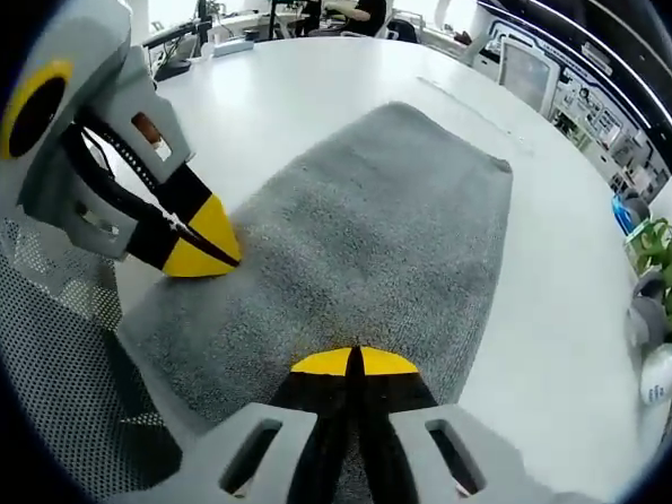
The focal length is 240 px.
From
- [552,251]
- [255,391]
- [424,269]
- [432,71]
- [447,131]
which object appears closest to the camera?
[255,391]

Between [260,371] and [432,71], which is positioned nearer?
[260,371]

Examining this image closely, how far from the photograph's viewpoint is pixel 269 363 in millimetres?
114

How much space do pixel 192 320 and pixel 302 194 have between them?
11.5 cm

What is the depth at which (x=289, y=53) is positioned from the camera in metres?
0.41

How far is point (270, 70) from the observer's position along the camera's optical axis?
32.9 centimetres

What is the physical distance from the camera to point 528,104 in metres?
0.69

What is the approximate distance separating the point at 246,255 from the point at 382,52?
69.4cm

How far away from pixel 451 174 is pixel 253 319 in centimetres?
21.1

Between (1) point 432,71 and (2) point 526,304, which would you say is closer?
(2) point 526,304

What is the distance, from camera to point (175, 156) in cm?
8.5

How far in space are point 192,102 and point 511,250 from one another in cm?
44.4

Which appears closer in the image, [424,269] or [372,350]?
[372,350]

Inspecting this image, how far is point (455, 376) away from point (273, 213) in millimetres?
159

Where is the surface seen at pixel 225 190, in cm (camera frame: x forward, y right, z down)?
(17.5, -9.0, -4.9)

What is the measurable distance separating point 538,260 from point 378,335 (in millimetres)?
186

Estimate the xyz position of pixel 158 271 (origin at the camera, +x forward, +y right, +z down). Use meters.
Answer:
(0.133, -0.124, 0.015)

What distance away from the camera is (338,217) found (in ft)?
0.53

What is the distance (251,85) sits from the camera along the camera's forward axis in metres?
0.29

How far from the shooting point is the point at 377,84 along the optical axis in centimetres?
32.8

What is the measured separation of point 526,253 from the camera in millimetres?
177

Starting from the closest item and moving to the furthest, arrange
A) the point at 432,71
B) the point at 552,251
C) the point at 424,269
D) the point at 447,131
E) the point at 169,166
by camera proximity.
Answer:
the point at 169,166, the point at 424,269, the point at 552,251, the point at 447,131, the point at 432,71

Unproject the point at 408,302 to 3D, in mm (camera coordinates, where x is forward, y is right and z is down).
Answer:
(137, 43, 30)
